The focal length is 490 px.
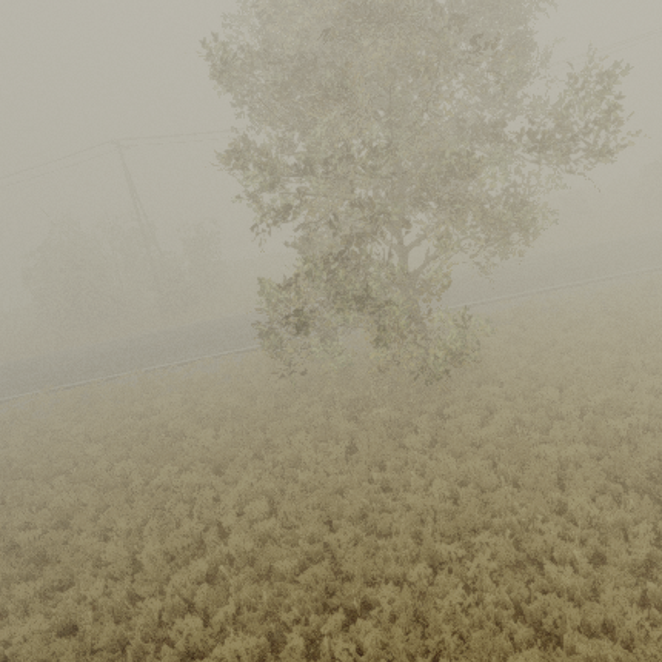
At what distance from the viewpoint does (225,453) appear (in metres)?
13.7

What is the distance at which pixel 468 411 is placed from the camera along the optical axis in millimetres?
13527

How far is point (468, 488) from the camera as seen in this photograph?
34.7 feet

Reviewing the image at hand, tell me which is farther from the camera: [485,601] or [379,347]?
[379,347]

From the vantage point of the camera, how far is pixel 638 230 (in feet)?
102

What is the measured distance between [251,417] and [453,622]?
9072 millimetres

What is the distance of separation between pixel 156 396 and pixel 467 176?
14.9 m

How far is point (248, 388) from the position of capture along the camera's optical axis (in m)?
17.9

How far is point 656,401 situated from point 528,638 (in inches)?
292

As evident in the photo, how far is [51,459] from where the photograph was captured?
1644cm

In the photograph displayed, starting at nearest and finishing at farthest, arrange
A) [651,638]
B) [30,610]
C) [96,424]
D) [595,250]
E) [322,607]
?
[651,638], [322,607], [30,610], [96,424], [595,250]

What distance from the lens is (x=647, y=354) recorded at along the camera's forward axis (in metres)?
14.4

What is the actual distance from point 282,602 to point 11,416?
17417 millimetres

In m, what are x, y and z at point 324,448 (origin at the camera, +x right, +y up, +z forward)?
(-0.19, -3.28, 13.73)

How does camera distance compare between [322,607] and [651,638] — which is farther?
[322,607]

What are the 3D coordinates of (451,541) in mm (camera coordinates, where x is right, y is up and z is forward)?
(2397, -4168, 9778)

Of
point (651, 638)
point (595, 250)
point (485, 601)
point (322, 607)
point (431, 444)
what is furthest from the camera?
point (595, 250)

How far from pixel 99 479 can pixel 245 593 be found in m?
6.74

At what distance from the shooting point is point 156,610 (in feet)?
30.2

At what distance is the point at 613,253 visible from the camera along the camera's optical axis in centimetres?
2586

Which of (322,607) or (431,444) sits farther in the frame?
(431,444)
